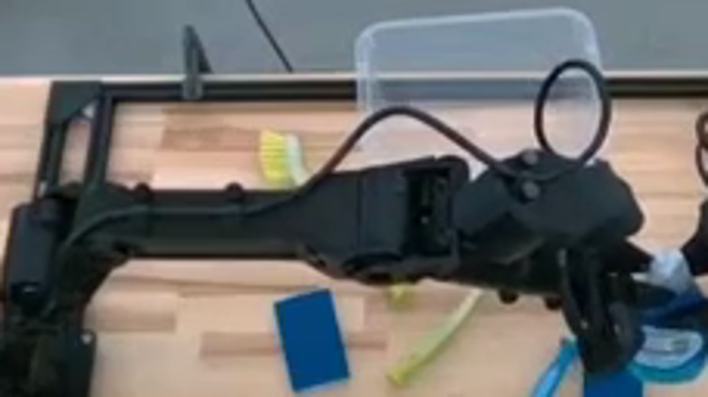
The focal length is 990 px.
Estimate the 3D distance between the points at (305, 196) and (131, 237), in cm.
11.6
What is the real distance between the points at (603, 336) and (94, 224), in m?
0.350
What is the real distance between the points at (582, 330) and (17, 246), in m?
0.405
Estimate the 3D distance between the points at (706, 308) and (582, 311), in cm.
11.1
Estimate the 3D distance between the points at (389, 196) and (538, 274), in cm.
12.8
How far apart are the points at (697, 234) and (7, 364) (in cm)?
61.2
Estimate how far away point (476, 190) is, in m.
0.625
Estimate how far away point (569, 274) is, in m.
0.719
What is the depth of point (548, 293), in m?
0.724
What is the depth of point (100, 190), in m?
0.659
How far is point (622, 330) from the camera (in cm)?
68.2
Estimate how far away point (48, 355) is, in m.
0.912
